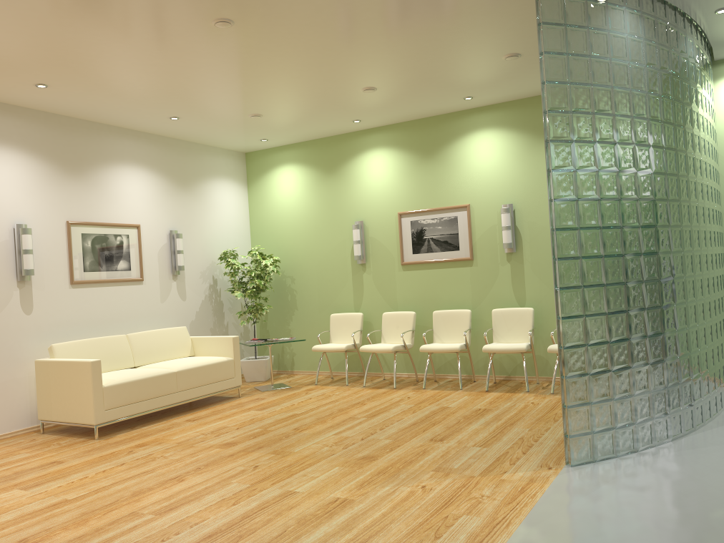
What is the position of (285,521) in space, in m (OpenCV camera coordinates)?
(-0.44, 1.43, 3.62)

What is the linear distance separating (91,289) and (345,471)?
13.7 feet

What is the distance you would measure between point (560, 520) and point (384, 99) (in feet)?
16.6

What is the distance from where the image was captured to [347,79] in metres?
6.38

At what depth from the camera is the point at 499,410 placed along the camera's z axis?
6.09 metres

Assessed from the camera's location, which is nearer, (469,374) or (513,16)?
(513,16)

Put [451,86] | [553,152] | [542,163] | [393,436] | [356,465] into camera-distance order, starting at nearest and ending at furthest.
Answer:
[553,152]
[356,465]
[393,436]
[451,86]
[542,163]

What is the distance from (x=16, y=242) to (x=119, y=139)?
6.14 ft

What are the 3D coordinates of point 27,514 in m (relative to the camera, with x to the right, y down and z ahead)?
(-2.11, 1.54, 4.00)

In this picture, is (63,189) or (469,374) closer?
(63,189)

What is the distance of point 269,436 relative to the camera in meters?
5.65

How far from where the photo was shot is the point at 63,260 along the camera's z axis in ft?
22.6

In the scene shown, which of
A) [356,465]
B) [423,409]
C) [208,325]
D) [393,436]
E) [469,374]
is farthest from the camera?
[208,325]

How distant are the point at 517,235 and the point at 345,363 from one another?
9.79 ft

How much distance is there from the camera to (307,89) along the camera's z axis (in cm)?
664

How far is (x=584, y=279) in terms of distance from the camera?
434cm

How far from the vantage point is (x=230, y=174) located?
9.33 meters

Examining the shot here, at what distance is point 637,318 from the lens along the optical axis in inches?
179

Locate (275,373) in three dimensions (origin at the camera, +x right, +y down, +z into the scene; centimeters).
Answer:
(-129, 152, 945)

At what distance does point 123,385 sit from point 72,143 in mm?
2837

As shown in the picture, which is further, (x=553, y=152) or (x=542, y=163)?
(x=542, y=163)

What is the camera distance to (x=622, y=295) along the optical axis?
4.48m

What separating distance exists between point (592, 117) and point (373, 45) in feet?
6.70
